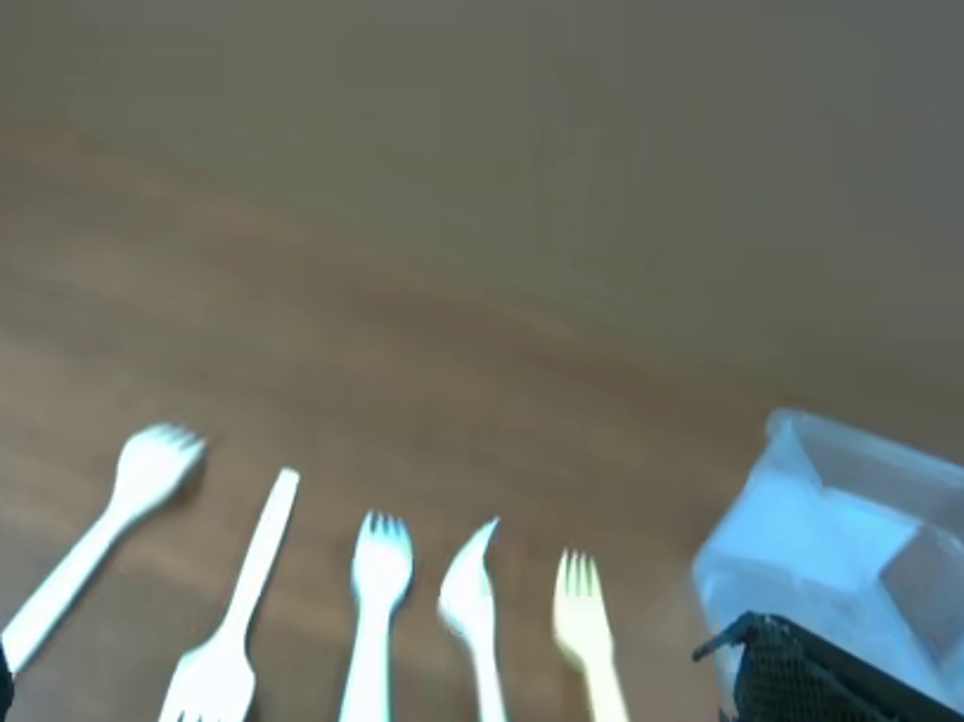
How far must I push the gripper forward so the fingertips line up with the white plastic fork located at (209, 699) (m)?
0.118 m ahead.
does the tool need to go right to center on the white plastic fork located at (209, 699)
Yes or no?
No.
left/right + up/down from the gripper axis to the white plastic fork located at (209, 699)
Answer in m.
Go 0.057 m to the left and 0.143 m down.
